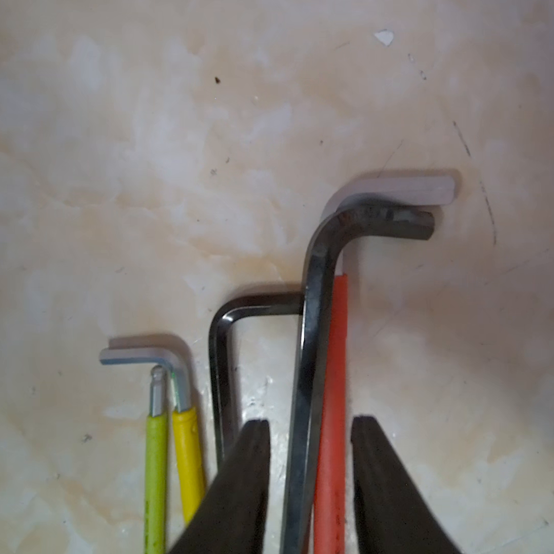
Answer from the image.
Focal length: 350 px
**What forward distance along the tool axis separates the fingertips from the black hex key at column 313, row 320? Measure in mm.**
41 millimeters

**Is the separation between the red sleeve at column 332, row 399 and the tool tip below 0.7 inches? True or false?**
false

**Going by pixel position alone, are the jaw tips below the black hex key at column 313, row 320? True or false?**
true

